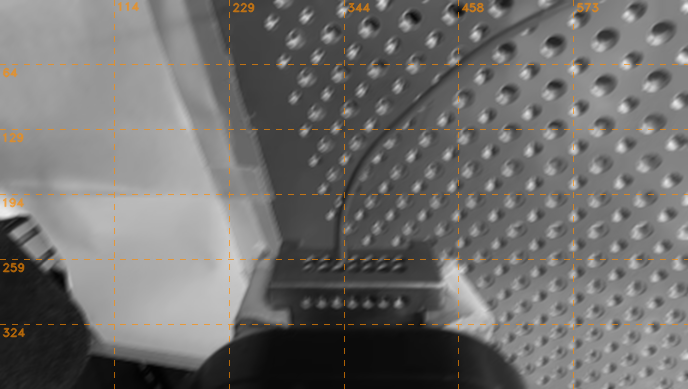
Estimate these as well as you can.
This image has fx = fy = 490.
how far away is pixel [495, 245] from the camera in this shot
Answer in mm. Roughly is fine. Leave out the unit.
287
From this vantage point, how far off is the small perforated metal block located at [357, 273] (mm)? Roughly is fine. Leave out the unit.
116
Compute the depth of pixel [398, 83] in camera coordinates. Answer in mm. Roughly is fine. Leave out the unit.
248
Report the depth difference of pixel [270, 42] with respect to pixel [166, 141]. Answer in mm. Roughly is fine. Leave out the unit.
-73
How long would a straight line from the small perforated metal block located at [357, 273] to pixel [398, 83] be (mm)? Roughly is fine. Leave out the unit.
156
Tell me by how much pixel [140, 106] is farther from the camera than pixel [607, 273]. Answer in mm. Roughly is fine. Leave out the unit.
47
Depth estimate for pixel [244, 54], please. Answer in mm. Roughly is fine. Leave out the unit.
265
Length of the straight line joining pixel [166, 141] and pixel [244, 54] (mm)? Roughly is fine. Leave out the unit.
99
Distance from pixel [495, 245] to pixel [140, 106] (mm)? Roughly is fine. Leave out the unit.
240
